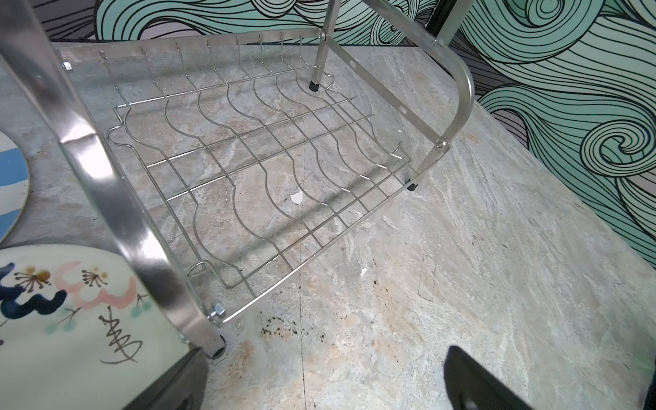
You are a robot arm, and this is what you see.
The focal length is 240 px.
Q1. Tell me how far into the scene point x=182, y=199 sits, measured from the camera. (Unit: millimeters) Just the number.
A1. 251

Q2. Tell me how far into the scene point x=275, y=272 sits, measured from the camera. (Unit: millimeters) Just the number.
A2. 239

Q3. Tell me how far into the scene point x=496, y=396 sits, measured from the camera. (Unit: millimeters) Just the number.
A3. 66

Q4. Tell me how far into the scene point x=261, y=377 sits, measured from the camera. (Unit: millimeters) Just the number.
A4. 191

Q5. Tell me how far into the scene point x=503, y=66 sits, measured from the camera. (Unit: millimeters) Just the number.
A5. 618

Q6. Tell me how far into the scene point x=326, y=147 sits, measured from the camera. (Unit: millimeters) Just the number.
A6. 359

